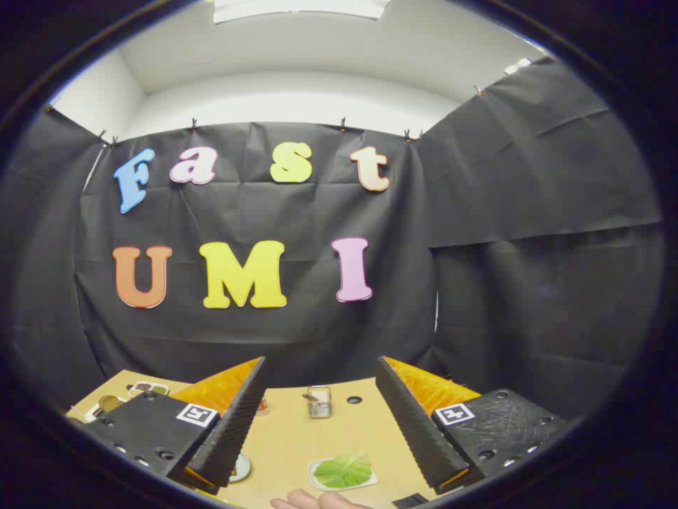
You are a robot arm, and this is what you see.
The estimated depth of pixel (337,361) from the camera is 91.2 centimeters.
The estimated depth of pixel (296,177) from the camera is 96.4 centimeters.
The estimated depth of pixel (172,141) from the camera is 78.6 centimeters.
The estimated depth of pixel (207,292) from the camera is 80.2 centimeters.
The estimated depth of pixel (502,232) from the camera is 68.3 centimeters.
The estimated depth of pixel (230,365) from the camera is 76.1 centimeters.
